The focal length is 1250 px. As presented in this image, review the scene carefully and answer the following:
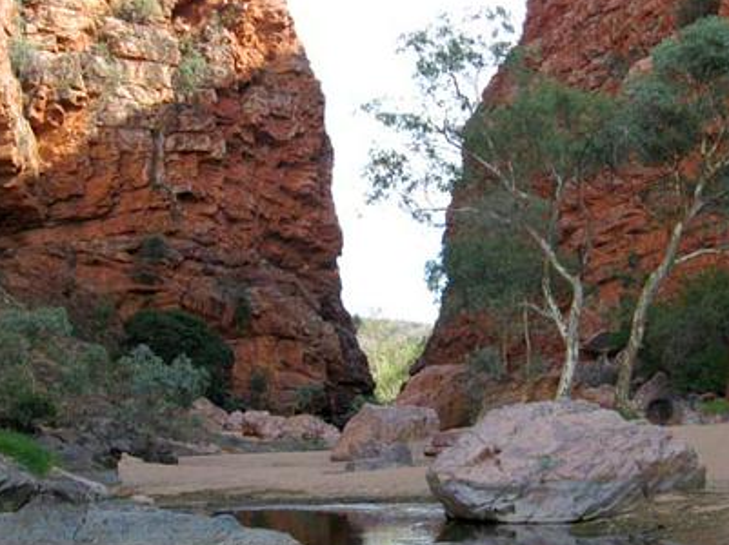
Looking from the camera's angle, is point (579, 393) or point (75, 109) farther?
point (75, 109)

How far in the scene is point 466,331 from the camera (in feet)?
175

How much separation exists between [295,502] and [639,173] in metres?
28.8

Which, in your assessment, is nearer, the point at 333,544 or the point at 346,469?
the point at 333,544

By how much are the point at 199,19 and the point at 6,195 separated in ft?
50.4

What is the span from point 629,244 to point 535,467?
3165 cm

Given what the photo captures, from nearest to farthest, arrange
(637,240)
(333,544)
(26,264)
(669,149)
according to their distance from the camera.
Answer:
(333,544), (669,149), (637,240), (26,264)

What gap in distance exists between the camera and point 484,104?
2987 cm

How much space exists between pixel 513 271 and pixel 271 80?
30.8m

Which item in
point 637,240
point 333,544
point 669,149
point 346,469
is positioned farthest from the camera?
point 637,240

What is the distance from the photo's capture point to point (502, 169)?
30142 mm

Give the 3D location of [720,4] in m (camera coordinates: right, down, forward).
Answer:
(12.50, -9.40, 43.11)

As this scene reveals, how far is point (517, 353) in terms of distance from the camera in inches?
1858

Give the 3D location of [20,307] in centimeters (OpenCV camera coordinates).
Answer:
(-1073, 110, 3937)

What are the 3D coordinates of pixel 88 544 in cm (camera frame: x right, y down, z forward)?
(-227, 223, 1042)

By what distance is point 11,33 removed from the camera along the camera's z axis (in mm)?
51606

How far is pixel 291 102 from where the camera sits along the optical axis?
6268 cm

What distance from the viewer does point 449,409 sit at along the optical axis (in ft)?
132

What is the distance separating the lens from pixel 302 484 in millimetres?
19234

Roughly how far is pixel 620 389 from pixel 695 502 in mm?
13182

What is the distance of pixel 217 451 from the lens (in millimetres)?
33344

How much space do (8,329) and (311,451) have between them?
10.1 m

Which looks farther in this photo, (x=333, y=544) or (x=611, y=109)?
(x=611, y=109)
